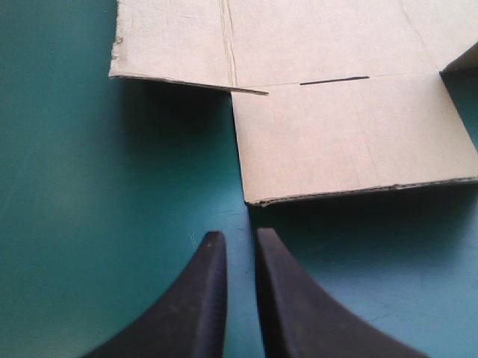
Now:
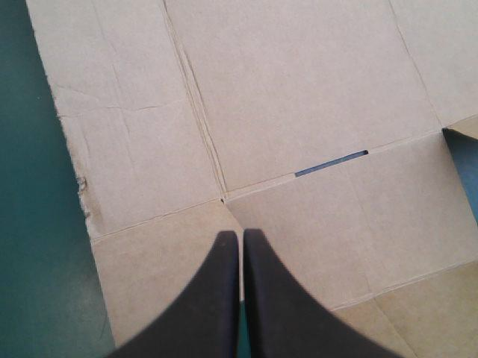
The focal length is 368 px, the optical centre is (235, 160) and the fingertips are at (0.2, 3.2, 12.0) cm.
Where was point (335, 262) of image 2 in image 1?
[326, 154]
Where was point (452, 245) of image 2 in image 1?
[448, 161]
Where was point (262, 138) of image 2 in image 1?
[276, 57]
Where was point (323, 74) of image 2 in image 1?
[336, 26]
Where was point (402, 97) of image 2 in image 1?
[403, 47]
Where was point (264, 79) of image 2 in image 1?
[286, 23]
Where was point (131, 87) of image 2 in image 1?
[178, 3]
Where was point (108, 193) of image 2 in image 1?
[137, 50]
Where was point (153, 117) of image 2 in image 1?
[189, 23]
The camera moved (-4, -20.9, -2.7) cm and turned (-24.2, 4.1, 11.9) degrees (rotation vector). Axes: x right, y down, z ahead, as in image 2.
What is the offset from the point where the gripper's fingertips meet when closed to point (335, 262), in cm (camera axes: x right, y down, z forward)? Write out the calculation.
Same point in image 1: (326, 154)
Lens distortion: small
Corrected for the turn = (326, 154) rotated by (24.2, -4.1, -11.9) degrees = (286, -29)
Parallax in y = -29 - 262 = -291 px
Pixels from centre = -29 - 160 = -189 px
Depth = (focal length · move down - pixels from centre · move ahead) / parallax = (368 · (-20.9) - (-189) · (-2.7)) / (-291) = (-7691.2 - 510.3) / (-291) = -8201.5 / (-291) = 28.2 cm
Right of the camera = (x - centre x) · depth / focal length = (335 - 235) · 28.2 / 368 = 7.7 cm
Down from the camera = (y - centre y) · depth / focal length = (262 - 160) · 28.2 / 368 = 7.8 cm
From the fingertips = (right, down, depth) - fingertips = (7.7, 7.8, 28.2) - (0.2, 3.2, 12.0) = (7.5, 4.6, 16.2) cm
Would closing now pinch that exact spot? no
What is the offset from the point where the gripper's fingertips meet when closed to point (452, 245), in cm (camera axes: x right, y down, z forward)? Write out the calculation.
Same point in image 1: (448, 161)
Lens distortion: small
Corrected for the turn = (448, 161) rotated by (24.2, -4.1, -11.9) degrees = (415, -47)
Parallax in y = -47 - 245 = -292 px
Pixels from centre = -47 - 160 = -207 px
Depth = (focal length · move down - pixels from centre · move ahead) / parallax = (368 · (-20.9) - (-207) · (-2.7)) / (-292) = (-7691.2 - 558.9) / (-292) = -8250.1 / (-292) = 28.3 cm
Right of the camera ≈ 16.4 cm
Down from the camera ≈ 6.4 cm
From the fingertips = (right, down, depth) - fingertips = (16.4, 6.4, 28.3) - (0.2, 3.2, 12.0) = (16.2, 3.2, 16.3) cm
Would closing now pinch that exact spot? no
